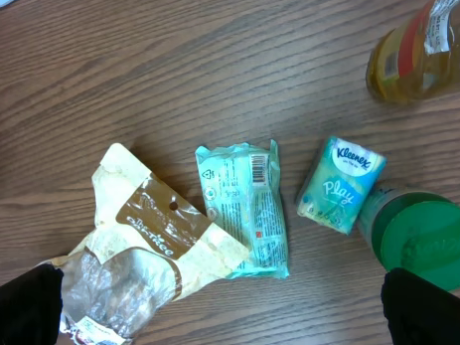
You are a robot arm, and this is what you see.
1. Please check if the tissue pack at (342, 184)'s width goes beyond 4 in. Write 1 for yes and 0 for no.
0
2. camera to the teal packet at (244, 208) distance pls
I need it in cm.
About 29.3 cm.
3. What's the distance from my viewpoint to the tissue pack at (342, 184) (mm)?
I'd say 272 mm.
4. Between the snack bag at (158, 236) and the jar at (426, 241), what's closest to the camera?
The closer one is the jar.
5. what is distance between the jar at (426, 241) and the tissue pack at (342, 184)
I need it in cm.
Just about 7.7 cm.
